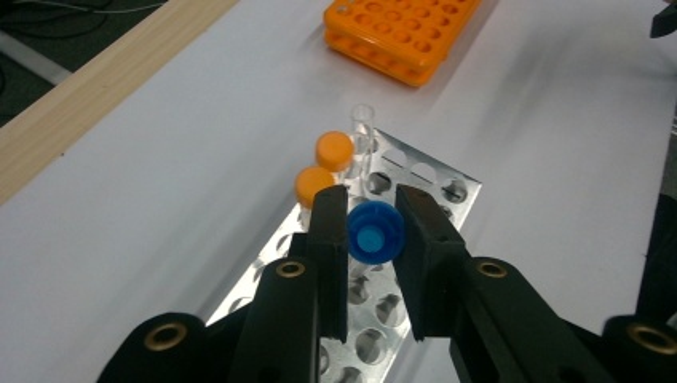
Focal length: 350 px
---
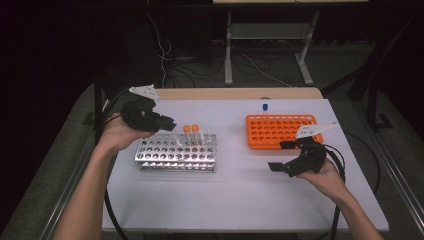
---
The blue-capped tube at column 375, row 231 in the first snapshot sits 9.0 cm from the camera.
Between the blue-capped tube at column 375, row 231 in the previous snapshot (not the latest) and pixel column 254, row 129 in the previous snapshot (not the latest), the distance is 27.8 cm.
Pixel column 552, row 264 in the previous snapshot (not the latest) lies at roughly 29.7 cm from the camera.
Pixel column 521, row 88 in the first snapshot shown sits 38.0 cm from the camera.
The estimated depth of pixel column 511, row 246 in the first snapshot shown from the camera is 30.2 cm.
